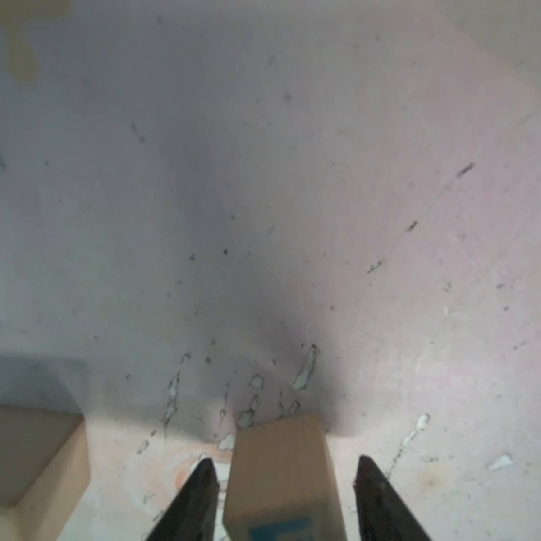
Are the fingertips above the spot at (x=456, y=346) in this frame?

No.

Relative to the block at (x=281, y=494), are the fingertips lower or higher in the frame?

Higher.

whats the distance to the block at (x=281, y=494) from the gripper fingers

19 mm.

